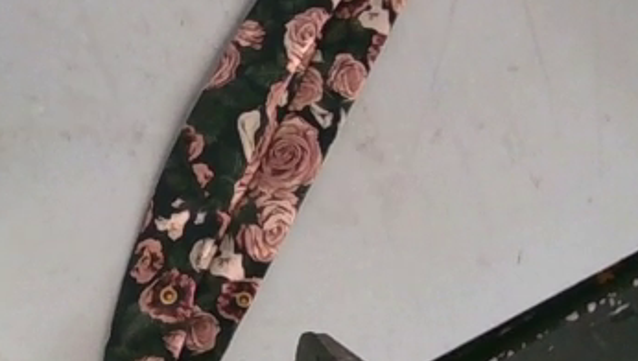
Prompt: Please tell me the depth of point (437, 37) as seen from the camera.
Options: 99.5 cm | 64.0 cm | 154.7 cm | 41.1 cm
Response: 41.1 cm

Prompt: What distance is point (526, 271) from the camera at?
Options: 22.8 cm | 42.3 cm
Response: 42.3 cm

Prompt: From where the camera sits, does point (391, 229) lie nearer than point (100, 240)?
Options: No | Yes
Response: No

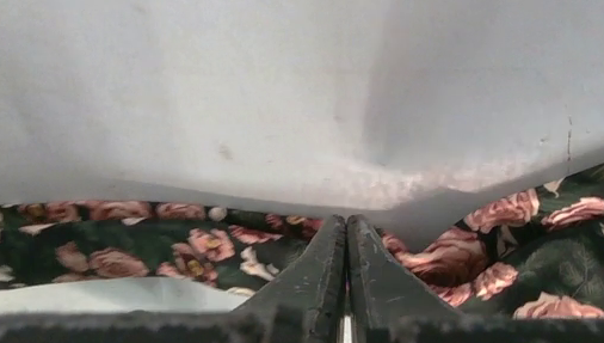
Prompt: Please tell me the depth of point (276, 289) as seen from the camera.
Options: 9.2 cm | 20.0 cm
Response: 9.2 cm

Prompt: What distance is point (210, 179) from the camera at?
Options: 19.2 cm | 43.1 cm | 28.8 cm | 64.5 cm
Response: 19.2 cm

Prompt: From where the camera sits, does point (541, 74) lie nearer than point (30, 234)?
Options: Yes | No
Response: Yes

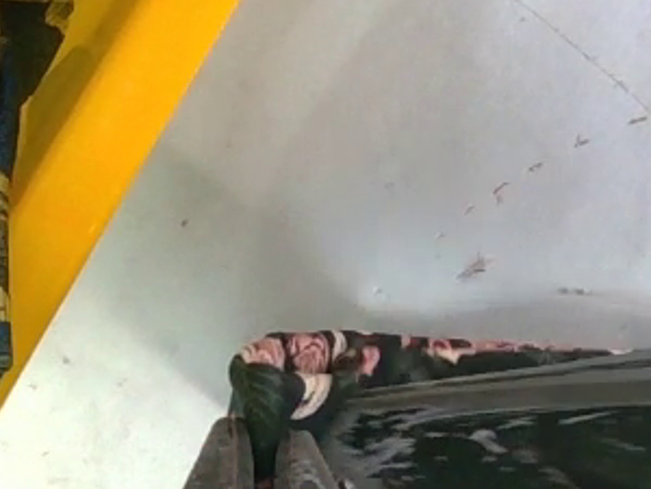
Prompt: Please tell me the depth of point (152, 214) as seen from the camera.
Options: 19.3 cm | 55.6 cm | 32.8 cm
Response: 19.3 cm

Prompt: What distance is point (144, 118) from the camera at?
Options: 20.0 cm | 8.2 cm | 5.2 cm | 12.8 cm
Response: 12.8 cm

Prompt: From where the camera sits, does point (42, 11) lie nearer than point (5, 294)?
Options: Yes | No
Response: No

